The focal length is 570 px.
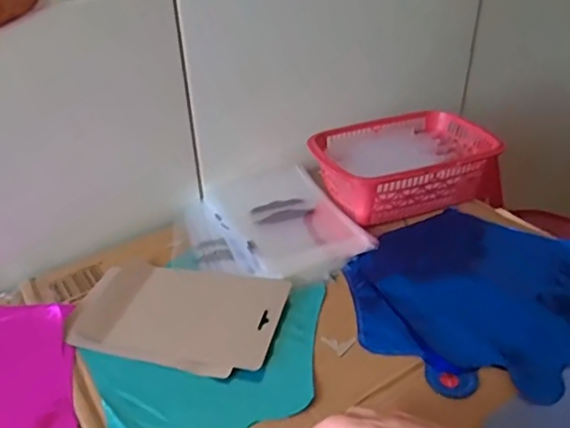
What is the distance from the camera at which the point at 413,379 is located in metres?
0.48

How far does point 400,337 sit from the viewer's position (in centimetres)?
52.6

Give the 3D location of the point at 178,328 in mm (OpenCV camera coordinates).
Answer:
(-102, 109, 541)

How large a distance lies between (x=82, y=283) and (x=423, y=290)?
0.36m

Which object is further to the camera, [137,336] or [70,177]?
[70,177]

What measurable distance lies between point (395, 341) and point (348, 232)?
0.537 feet

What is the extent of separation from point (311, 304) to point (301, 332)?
0.04 meters

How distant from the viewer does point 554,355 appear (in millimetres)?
496

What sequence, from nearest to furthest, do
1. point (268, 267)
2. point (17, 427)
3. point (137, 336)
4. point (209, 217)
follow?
point (17, 427) < point (137, 336) < point (268, 267) < point (209, 217)

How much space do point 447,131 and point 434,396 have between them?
40.5 centimetres

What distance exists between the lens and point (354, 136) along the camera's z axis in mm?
747

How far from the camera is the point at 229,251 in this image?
0.64 meters

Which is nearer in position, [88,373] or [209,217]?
[88,373]

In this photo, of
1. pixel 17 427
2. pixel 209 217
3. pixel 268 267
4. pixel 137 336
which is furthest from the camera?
pixel 209 217

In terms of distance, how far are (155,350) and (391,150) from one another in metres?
0.40

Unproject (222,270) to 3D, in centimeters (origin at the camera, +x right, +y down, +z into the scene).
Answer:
(-6.8, 6.1, 61.2)

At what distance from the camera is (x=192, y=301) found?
56.5 centimetres

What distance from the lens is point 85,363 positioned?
51.1cm

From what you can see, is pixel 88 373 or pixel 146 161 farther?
pixel 146 161

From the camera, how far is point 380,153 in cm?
73.7

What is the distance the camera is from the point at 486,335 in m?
0.52

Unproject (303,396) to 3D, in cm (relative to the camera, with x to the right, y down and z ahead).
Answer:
(1.5, 15.0, 46.7)

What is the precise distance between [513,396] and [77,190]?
0.55 metres
